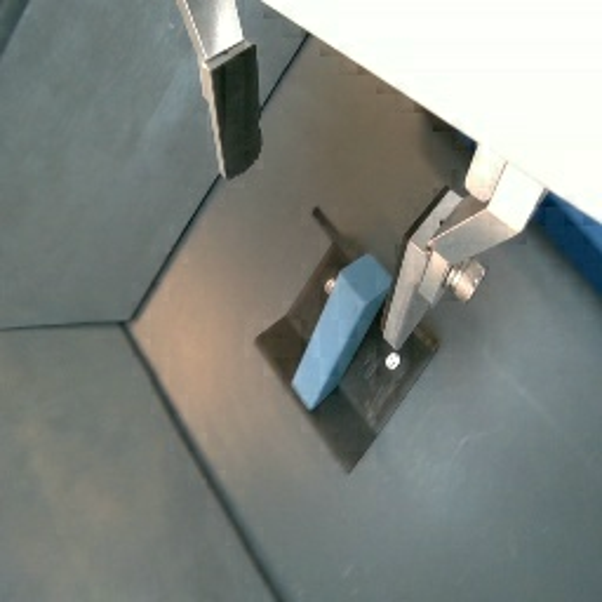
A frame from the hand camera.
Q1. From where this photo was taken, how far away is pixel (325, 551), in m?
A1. 0.330 m

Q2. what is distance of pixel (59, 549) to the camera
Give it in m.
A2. 0.316 m

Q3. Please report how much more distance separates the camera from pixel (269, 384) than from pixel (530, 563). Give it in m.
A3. 0.090 m

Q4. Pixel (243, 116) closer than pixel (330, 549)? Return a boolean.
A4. True

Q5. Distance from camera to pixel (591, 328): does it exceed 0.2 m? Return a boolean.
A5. True

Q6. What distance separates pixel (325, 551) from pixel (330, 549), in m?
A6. 0.005 m

